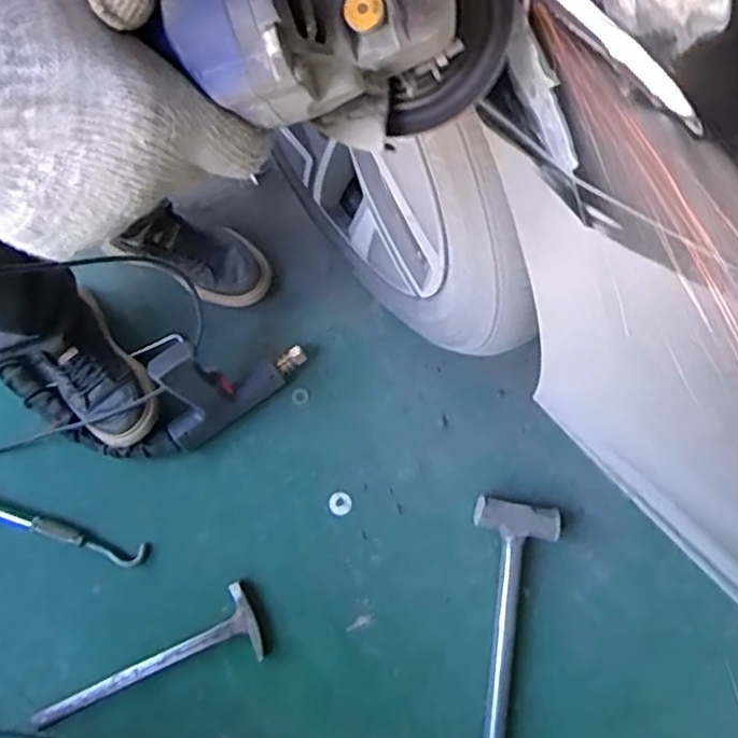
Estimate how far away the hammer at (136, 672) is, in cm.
85.9
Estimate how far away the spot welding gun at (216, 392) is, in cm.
89.3
